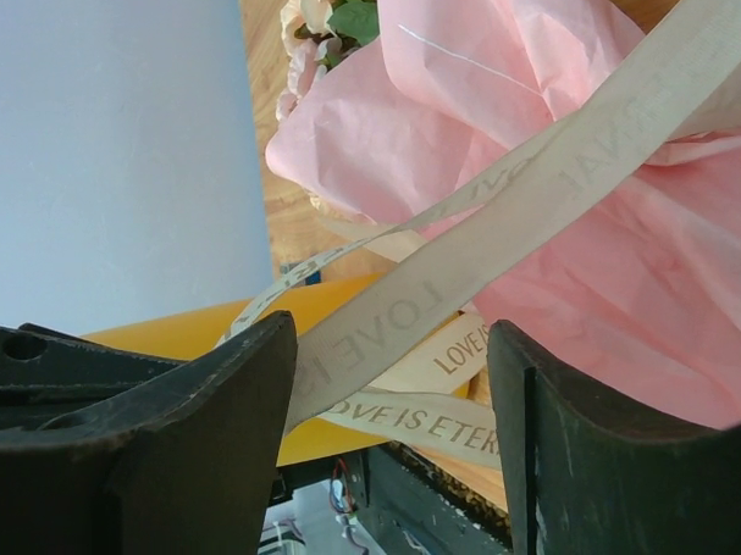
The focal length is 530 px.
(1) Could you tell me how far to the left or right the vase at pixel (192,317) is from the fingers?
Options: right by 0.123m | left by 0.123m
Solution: left by 0.123m
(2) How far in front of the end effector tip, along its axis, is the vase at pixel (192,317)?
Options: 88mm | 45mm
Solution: 88mm
